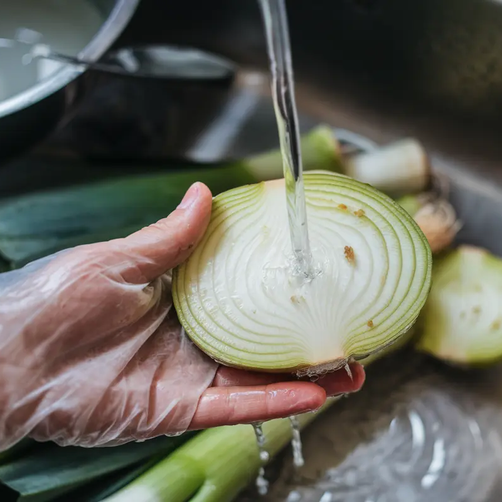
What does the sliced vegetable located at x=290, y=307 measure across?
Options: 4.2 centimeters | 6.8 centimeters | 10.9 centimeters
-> 10.9 centimeters
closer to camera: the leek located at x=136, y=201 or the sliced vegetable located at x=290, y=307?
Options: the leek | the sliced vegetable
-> the sliced vegetable
